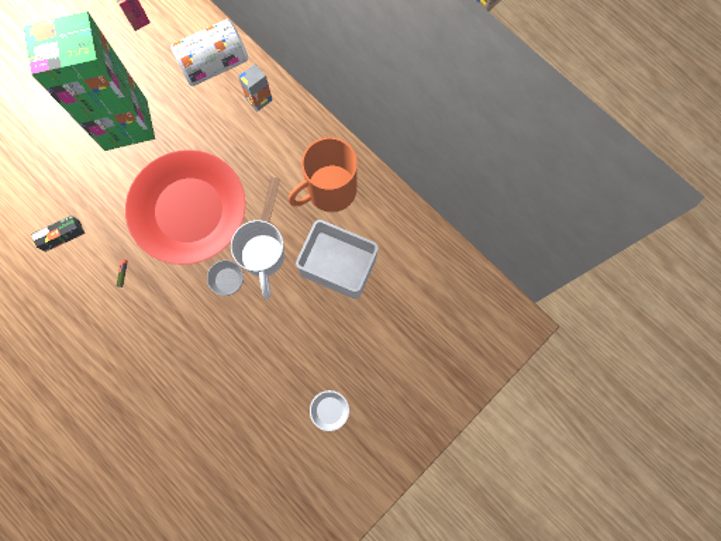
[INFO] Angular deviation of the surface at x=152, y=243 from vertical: 61°
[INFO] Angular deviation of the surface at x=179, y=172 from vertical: 66°
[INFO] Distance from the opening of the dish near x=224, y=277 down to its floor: 21 mm
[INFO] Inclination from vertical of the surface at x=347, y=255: 90°
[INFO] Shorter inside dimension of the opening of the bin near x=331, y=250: 76 mm
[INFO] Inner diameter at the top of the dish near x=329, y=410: 55 mm
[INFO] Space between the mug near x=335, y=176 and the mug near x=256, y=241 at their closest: 45 mm
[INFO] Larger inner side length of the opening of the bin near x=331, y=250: 99 mm
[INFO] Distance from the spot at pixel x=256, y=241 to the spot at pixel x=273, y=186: 98 mm
